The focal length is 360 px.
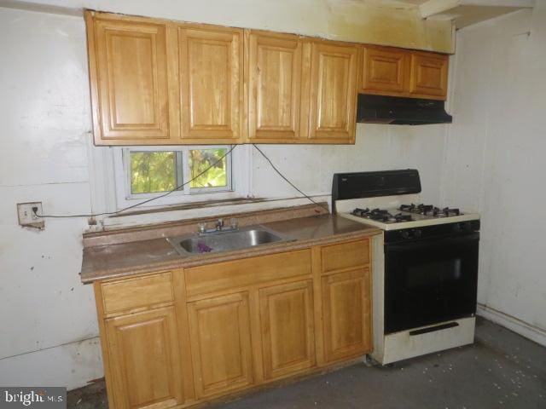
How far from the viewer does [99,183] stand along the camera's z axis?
2.10 meters

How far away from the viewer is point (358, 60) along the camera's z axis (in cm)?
238

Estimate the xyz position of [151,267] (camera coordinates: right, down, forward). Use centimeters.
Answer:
(-59, 31, 172)

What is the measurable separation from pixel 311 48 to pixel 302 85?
24cm

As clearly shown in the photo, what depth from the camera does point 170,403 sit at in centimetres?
186

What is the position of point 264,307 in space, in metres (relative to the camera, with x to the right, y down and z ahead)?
(-0.05, 0.58, 2.02)

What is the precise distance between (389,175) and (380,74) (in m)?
0.85

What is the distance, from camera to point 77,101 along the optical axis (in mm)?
1986

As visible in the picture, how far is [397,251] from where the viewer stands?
228 cm

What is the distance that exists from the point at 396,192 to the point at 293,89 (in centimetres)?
135

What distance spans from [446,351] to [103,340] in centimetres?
224

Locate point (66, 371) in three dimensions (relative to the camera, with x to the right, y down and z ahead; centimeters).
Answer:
(-123, 99, 212)

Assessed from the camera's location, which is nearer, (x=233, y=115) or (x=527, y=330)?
(x=233, y=115)

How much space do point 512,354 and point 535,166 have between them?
133cm

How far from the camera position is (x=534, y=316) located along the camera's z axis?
103 inches

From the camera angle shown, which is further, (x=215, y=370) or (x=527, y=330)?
(x=527, y=330)

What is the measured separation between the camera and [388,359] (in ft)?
7.69

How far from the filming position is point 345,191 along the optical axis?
2773 mm

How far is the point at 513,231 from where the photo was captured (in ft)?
8.91

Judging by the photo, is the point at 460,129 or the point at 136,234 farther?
the point at 460,129

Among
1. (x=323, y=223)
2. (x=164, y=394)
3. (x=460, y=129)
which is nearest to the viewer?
(x=164, y=394)

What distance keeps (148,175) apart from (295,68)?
1151mm

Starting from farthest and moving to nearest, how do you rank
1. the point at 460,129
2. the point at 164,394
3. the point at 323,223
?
1. the point at 460,129
2. the point at 323,223
3. the point at 164,394
